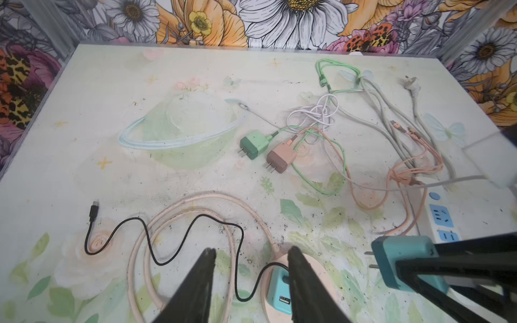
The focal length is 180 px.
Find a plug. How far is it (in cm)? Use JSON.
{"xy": [280, 157], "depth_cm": 34.5}
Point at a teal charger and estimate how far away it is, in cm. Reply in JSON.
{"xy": [279, 295], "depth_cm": 20.4}
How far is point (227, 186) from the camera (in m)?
0.337
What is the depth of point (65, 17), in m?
0.465
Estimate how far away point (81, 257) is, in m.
0.265
